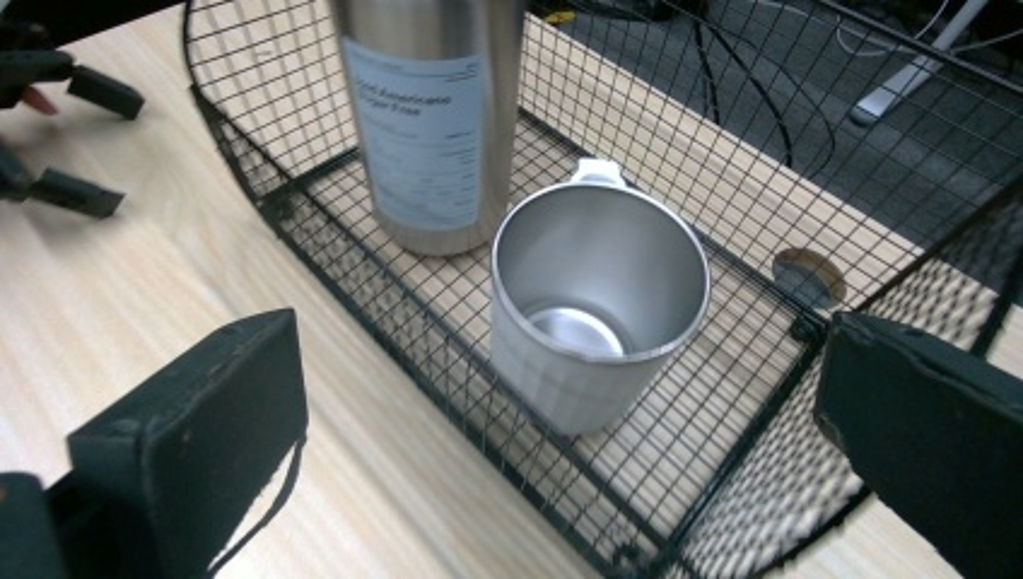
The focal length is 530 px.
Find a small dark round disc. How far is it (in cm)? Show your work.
Location: (809, 276)
Edges: (774, 257), (842, 297)
Size in pixels = sqrt((842 - 774)^2 + (297 - 257)^2) = 79 px
Actual size ≈ 5.0 cm
Depth = focal length * actual size / size in pixels = 530 * 5.0 / 79 = 33.5 cm
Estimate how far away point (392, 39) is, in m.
0.20
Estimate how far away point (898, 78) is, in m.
1.50
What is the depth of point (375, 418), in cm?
28.1
